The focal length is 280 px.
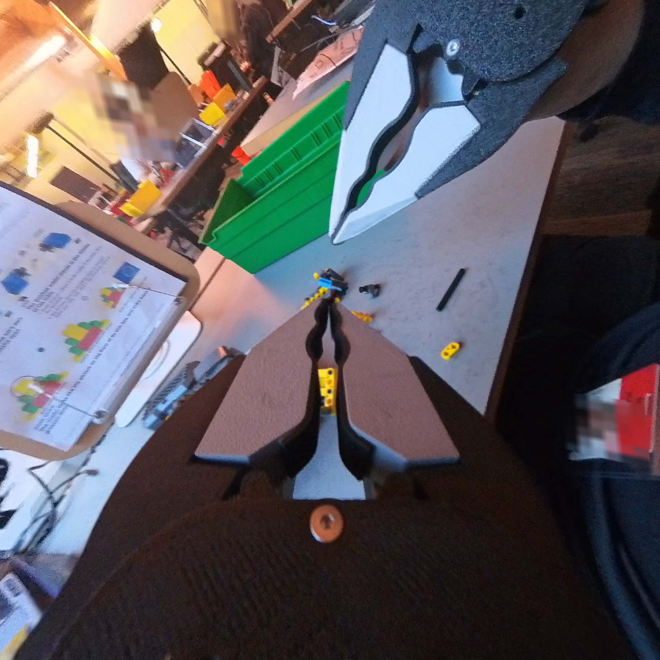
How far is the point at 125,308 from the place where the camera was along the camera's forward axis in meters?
0.428

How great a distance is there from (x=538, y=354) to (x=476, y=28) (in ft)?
0.795

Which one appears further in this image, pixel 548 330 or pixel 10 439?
pixel 10 439

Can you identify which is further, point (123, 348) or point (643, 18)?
point (123, 348)

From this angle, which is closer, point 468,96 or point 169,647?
point 169,647

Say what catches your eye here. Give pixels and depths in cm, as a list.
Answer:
- green bin [282, 207]: 39.5 cm

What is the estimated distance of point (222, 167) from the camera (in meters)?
1.833

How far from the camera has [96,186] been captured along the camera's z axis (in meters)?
3.486

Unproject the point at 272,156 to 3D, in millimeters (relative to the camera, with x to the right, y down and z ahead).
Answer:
(-109, -329, 524)

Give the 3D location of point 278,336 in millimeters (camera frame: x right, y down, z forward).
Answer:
(-19, 2, 105)

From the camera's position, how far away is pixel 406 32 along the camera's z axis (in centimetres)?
13.0

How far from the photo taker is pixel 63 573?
0.967 ft

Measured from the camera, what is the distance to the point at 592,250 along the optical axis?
0.272 metres

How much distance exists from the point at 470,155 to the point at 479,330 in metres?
0.132

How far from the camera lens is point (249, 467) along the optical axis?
2.49 inches

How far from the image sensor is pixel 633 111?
0.159 m

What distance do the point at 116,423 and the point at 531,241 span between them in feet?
2.239

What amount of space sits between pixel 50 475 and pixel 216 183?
194.1 centimetres
